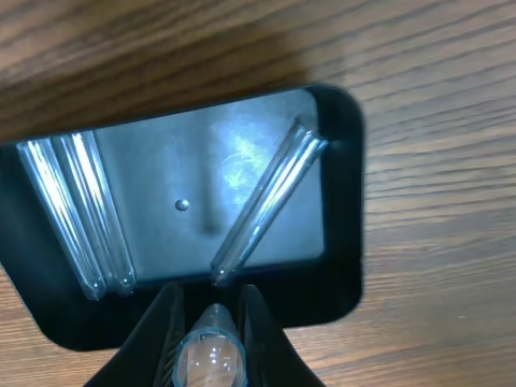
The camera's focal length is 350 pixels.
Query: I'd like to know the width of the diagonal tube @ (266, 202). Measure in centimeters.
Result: About 1.9cm, judging by the image.
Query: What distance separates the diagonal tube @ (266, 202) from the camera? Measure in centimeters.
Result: The camera is 20.2cm from the diagonal tube @ (266, 202).
